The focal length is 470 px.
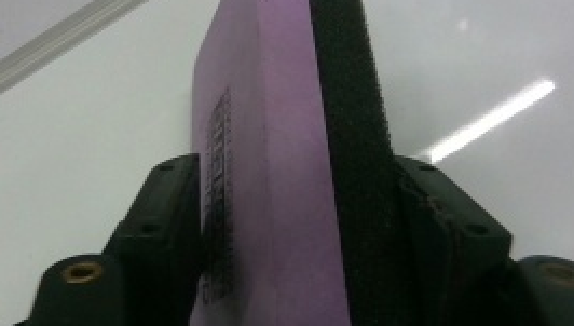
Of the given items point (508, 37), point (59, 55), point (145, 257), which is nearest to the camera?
point (145, 257)

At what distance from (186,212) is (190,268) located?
1.1cm

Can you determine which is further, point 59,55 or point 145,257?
point 59,55

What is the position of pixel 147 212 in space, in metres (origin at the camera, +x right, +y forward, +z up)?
(-0.024, 0.080, -0.009)

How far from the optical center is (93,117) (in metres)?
0.168

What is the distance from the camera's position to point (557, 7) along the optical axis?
0.488ft

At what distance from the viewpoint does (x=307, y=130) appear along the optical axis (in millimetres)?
86

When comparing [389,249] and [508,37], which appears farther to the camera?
[508,37]

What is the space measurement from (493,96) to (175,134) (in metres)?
0.098

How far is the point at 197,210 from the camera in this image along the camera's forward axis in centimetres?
9.4

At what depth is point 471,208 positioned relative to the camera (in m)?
0.080

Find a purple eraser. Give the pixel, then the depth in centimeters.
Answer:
(266, 221), 7.6 centimeters

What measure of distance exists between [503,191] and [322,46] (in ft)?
0.213

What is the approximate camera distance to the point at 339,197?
8.2 cm

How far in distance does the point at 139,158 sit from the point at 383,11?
0.314ft

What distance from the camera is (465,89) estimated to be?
0.466 ft

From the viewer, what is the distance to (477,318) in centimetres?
7.5

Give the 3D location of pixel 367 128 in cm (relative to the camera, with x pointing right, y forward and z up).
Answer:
(1.5, 9.2, 0.7)
